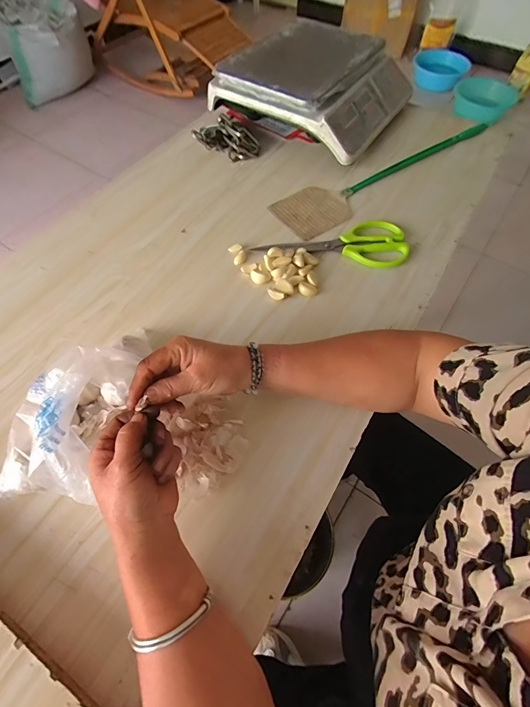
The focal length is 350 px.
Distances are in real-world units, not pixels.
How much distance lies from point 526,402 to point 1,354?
0.592 m

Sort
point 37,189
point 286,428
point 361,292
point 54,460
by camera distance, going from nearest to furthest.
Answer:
1. point 54,460
2. point 286,428
3. point 361,292
4. point 37,189

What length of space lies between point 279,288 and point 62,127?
7.023 ft

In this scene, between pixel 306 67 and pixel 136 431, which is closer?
pixel 136 431

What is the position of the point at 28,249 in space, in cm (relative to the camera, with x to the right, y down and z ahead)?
(-38.5, -17.0, 56.9)

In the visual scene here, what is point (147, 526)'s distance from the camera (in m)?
0.295

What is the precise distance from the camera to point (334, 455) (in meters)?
0.404

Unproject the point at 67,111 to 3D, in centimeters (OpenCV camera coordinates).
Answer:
(-113.3, -138.5, 200.2)

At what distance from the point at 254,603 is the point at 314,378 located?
0.227 m

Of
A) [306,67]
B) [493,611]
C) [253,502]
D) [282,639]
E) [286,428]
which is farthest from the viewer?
[282,639]

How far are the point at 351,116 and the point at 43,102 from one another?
2214mm

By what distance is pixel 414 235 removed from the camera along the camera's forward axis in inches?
22.94

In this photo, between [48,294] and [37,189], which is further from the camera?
[37,189]

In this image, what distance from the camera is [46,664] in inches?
11.29

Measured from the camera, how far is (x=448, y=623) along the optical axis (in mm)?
257

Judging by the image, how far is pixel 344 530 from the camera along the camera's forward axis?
0.987 metres

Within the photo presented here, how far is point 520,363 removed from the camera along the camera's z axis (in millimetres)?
290

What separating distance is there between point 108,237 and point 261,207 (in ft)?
0.869

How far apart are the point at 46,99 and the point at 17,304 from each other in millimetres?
2240

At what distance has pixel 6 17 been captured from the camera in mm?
1809

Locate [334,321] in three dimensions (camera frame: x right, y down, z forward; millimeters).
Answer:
(101, -47, 509)

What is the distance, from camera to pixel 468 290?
158.0 centimetres

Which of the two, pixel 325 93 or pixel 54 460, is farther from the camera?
pixel 325 93
